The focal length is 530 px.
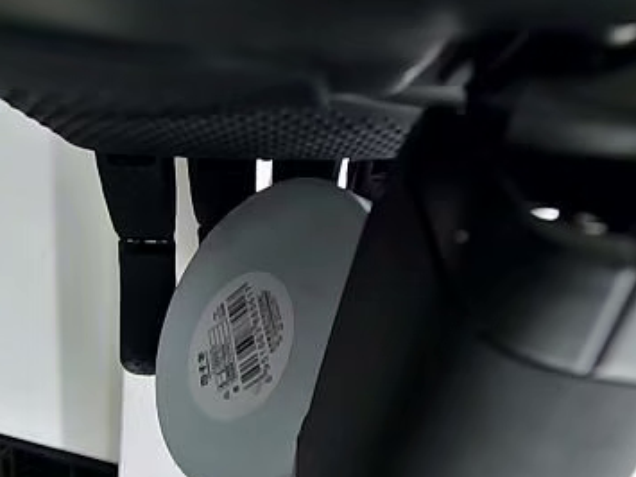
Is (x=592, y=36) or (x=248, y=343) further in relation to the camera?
(x=248, y=343)

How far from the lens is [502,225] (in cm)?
4.2

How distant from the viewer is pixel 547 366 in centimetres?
4.1

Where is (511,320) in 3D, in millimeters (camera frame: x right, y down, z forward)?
(14, 6, 41)

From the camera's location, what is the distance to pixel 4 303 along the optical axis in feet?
0.866

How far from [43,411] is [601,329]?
0.312 metres

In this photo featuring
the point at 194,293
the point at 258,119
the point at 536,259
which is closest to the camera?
the point at 536,259

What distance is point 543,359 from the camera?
0.041 m

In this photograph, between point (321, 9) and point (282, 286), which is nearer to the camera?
point (321, 9)

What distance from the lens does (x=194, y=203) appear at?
145 millimetres

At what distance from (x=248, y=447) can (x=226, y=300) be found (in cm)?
3.2

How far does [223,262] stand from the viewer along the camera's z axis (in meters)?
0.117

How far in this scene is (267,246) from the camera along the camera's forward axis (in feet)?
0.365

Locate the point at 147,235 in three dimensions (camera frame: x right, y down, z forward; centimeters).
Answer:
(-4.5, -0.1, 13.9)

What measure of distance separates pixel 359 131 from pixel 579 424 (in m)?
0.057

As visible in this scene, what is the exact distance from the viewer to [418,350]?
0.045m

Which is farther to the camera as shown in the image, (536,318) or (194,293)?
(194,293)

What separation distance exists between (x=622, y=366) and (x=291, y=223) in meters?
0.075

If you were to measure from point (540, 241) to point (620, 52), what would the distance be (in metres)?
0.021

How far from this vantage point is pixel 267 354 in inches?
3.81

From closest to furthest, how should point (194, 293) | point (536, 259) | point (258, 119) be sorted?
point (536, 259)
point (258, 119)
point (194, 293)

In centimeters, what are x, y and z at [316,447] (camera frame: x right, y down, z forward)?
(0.0, 2.5, 6.2)
